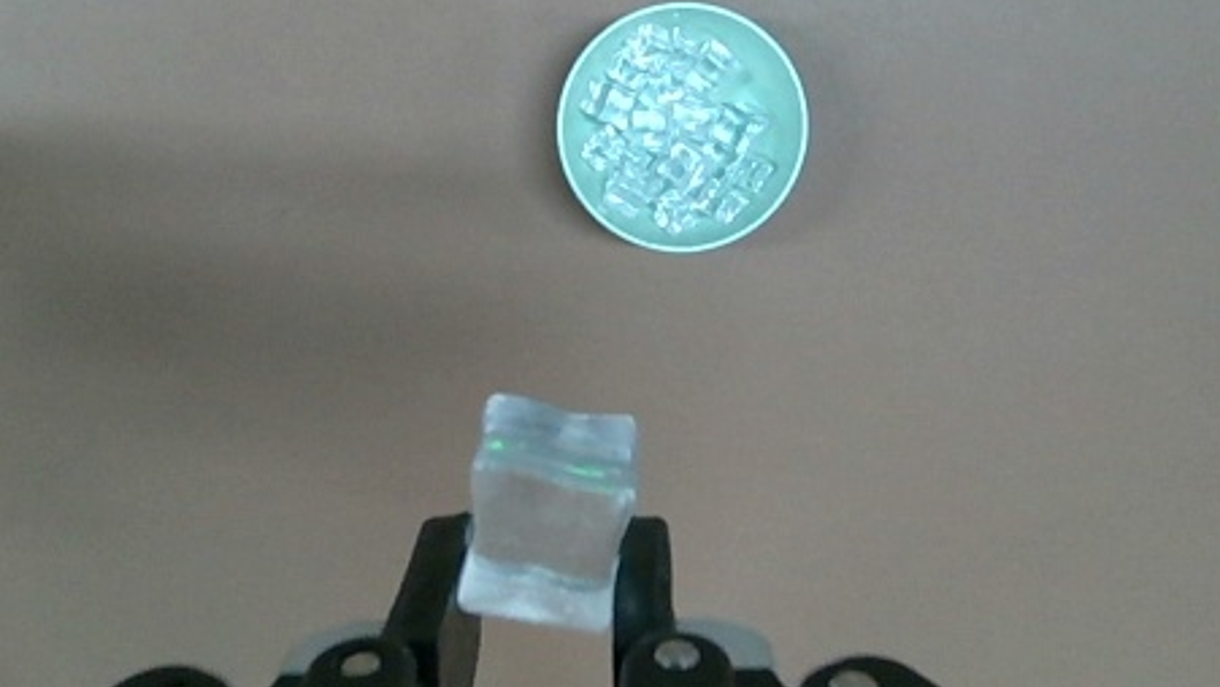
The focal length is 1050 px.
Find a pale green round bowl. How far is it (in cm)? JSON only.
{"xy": [764, 82], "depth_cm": 58.5}
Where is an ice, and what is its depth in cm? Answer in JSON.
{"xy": [555, 471], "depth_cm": 15.7}
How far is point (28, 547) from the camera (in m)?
0.658
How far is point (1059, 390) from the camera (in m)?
0.638
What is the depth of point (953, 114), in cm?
61.1
